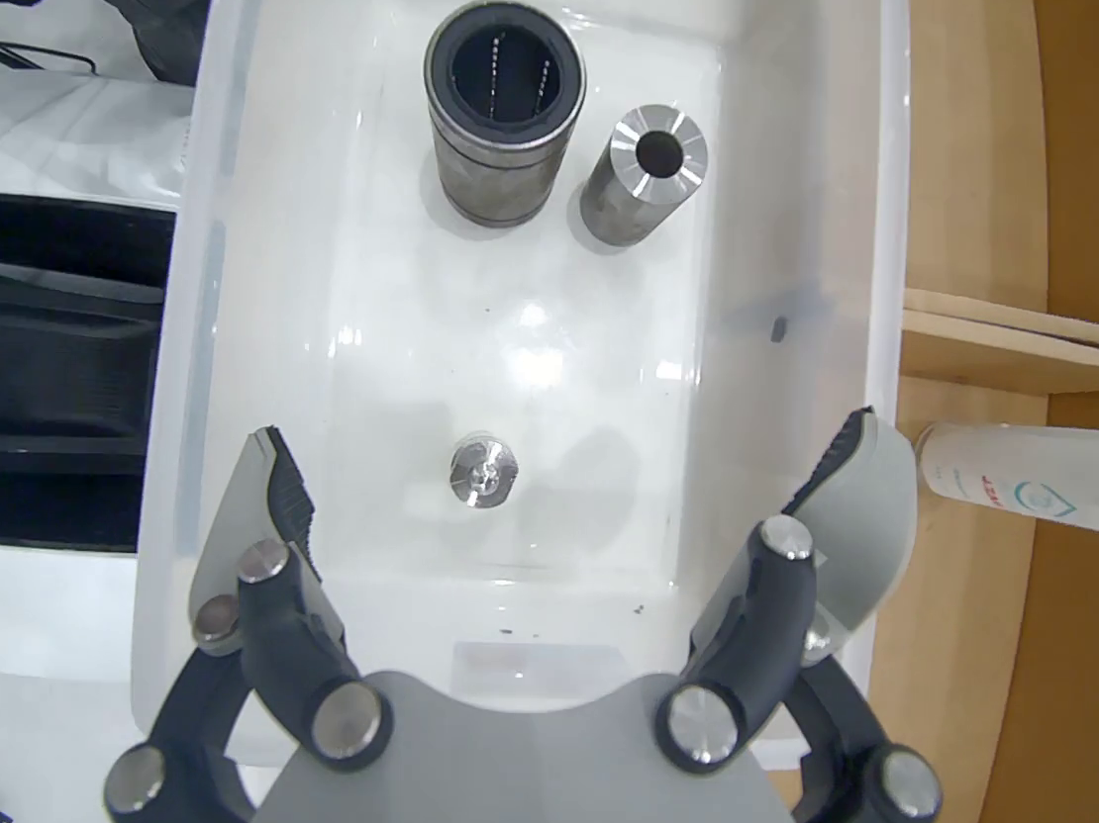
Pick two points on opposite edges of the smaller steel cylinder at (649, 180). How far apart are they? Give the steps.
Actual span ≈ 3.6 cm
Endpoints: (601, 155), (686, 200)
Span in pixels = sqrt((686 - 601)^2 + (200 - 155)^2) = 96 px
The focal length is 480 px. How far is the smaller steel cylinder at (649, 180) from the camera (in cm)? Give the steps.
Distance = focal length * actual span / span in pixels = 480 * 3.6 / 96 = 18.0 cm
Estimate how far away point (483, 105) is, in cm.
18.5
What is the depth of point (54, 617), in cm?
39.3
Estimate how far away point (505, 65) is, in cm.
16.7
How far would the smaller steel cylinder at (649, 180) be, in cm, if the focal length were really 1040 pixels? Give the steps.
Distance = focal length * actual span / span in pixels = 1040 * 3.6 / 96 = 39.0 cm
